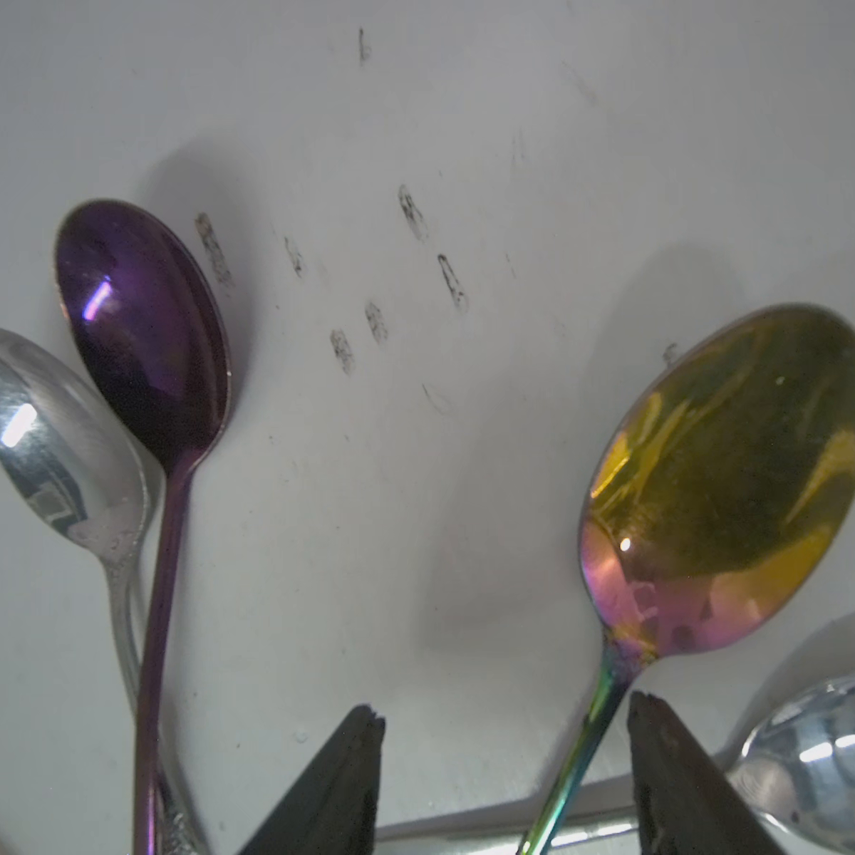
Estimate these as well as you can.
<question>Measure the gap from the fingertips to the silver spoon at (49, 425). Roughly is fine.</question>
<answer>Looks like 11 cm.</answer>
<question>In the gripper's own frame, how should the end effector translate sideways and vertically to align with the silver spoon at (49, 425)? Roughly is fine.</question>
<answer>To center the silver spoon at (49, 425) on the tool axis, the gripper moves 9 cm to the left and 5 cm up.</answer>
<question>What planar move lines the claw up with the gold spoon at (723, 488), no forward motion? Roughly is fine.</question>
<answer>Needs 4 cm to the right and 4 cm up to point at the gold spoon at (723, 488).</answer>
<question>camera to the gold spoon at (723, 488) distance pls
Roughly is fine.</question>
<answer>I'd say 9 cm.</answer>
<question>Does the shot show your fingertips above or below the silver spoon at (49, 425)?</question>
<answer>In the shot, the fingertips are below the silver spoon at (49, 425).</answer>
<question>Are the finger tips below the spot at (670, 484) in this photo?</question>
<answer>Yes.</answer>
